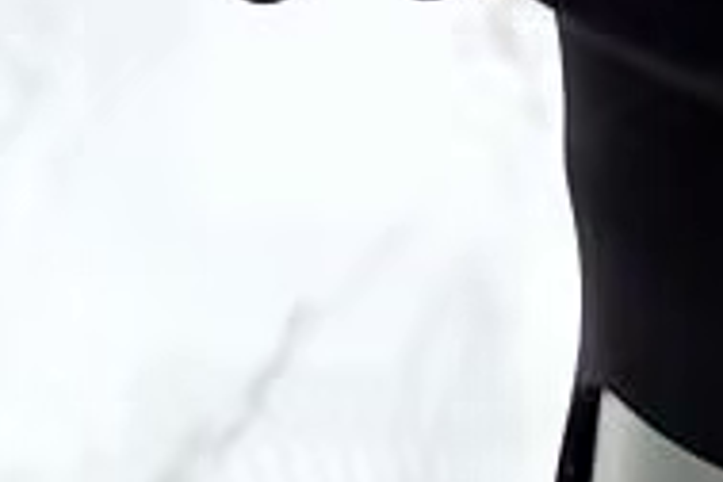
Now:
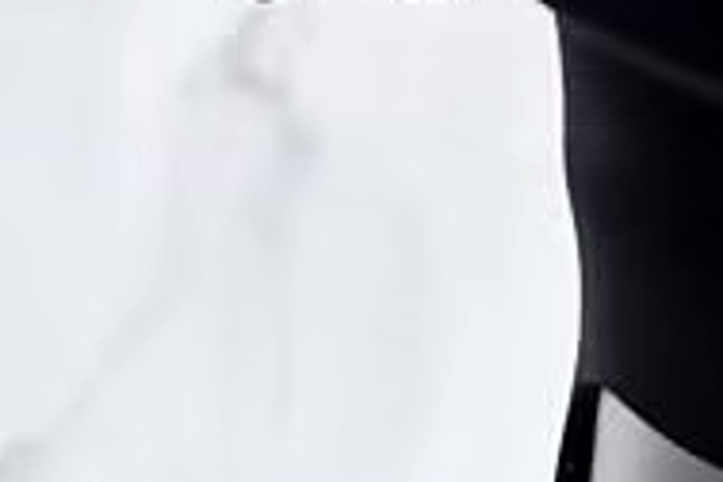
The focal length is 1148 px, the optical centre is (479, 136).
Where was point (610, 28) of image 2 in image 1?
on the gripper
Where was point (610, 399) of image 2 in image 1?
on the gripper
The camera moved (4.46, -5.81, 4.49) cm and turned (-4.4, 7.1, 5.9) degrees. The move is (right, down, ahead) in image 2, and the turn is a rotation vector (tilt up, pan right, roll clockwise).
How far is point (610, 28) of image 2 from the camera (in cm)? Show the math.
Same point in image 1: it moves with the camera, so can't triangulate
Estimated depth: about 6.5 cm
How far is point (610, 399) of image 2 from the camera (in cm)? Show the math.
Same point in image 1: it moves with the camera, so can't triangulate
Estimated depth: about 7.9 cm
